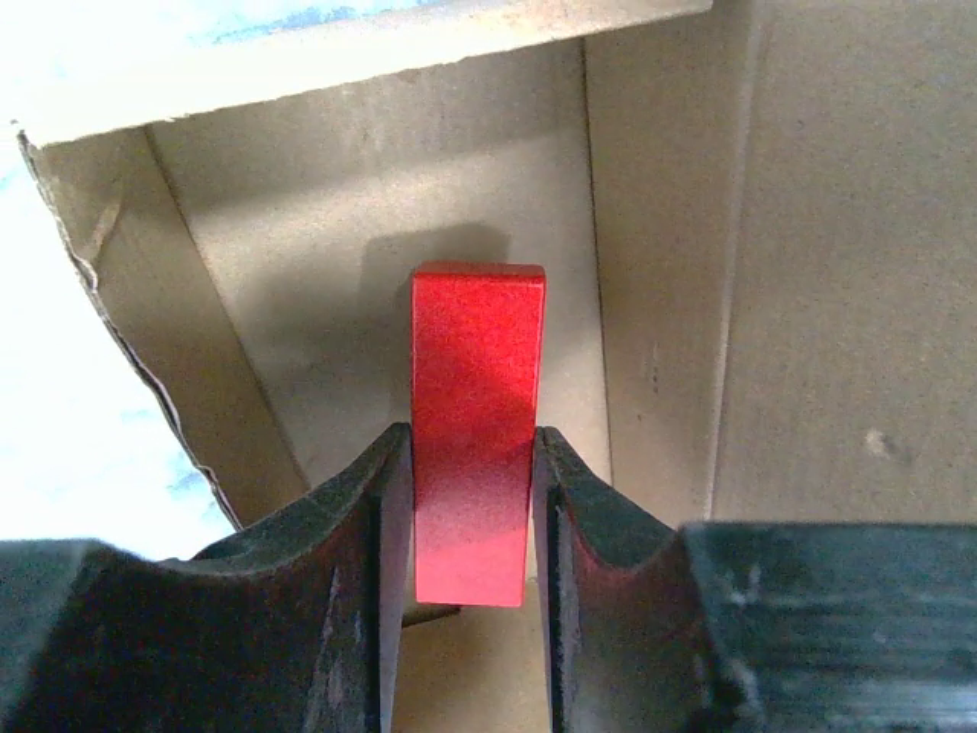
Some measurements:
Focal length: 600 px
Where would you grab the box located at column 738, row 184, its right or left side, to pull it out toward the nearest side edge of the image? right
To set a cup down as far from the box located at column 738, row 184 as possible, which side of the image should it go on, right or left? left
